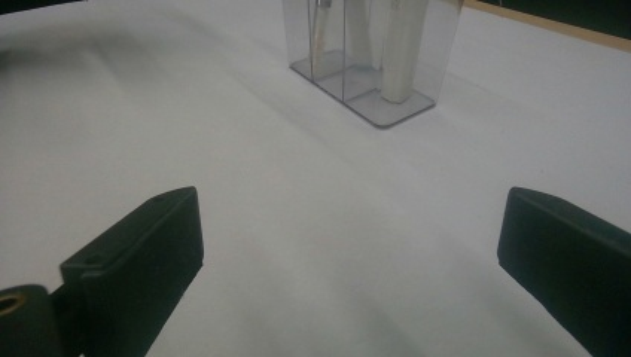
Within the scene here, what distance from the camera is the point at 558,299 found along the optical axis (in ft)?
0.235

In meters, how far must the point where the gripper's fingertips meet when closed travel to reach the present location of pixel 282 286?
0.054

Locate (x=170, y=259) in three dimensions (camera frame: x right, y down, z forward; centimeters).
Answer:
(-3.2, 1.8, 7.0)

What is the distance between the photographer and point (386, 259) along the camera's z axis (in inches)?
5.86

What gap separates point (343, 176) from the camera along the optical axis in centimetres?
18.9

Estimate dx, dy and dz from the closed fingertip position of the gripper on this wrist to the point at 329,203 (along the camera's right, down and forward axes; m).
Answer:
(-0.001, 0.007, 0.062)

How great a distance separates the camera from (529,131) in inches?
8.54

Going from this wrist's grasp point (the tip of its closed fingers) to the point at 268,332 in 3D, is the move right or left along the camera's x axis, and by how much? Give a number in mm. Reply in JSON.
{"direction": "left", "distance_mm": 27}

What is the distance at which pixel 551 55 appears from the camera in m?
0.300

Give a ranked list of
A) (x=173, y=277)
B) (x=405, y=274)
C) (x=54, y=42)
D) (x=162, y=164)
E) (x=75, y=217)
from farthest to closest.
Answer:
(x=54, y=42) > (x=162, y=164) > (x=75, y=217) > (x=405, y=274) > (x=173, y=277)

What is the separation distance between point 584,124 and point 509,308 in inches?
6.58

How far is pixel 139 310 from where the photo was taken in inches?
2.36

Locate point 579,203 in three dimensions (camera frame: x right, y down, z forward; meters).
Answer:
(0.140, 0.013, 0.170)

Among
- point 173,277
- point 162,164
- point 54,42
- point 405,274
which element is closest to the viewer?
point 173,277

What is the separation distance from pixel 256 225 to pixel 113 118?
6.15 inches

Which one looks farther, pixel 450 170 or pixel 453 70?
pixel 453 70

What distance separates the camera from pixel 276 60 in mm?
305

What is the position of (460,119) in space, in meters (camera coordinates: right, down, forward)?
(0.103, -0.041, 0.228)

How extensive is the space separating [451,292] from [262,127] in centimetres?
15.5

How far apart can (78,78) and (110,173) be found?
0.155m

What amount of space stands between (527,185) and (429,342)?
11.2 cm

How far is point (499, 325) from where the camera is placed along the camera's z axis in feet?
0.414

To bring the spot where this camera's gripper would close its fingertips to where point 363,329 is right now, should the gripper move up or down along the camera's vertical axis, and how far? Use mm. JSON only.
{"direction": "down", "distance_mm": 53}

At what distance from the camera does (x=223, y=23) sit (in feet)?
1.249

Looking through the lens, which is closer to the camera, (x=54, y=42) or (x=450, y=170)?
(x=450, y=170)

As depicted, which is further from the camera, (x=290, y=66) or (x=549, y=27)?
(x=549, y=27)

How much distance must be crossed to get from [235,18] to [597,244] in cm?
41.7
